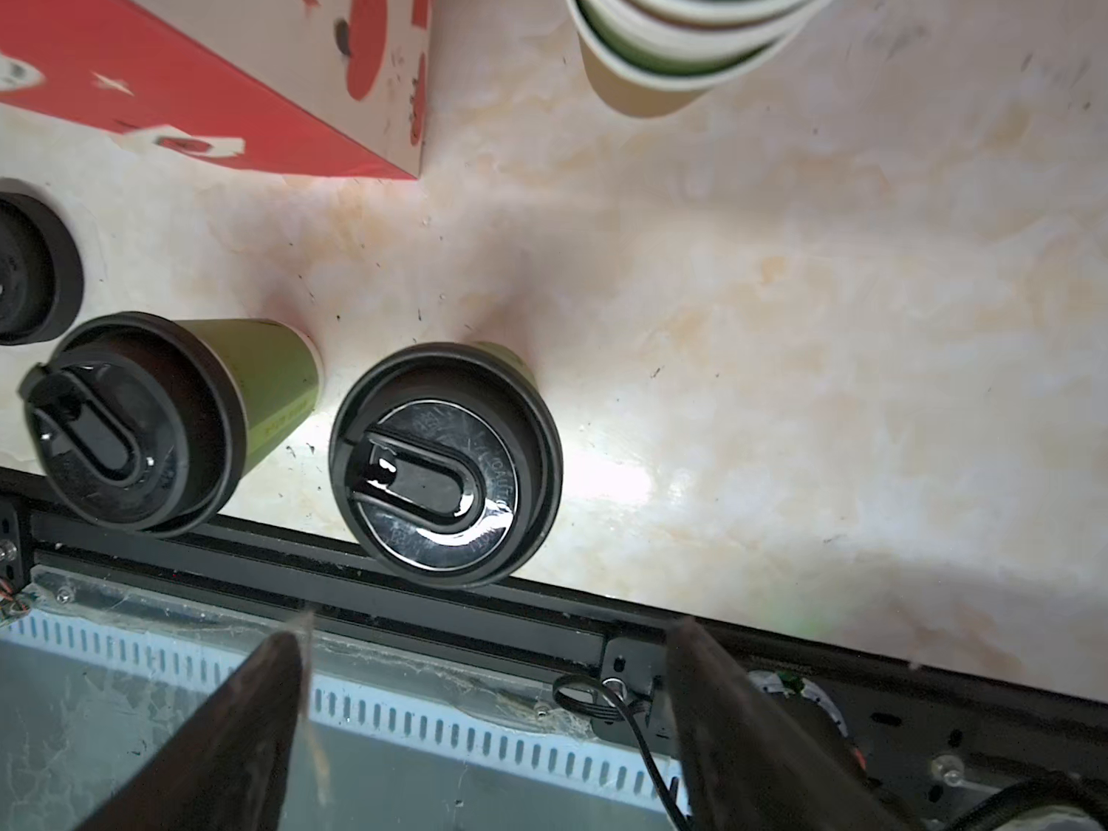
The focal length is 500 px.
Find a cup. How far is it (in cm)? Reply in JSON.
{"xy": [158, 405], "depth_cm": 18.6}
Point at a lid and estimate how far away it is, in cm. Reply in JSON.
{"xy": [1, 260], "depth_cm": 29.6}
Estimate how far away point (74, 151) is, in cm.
30.6
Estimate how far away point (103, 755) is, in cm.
38.9
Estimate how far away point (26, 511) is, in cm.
35.8
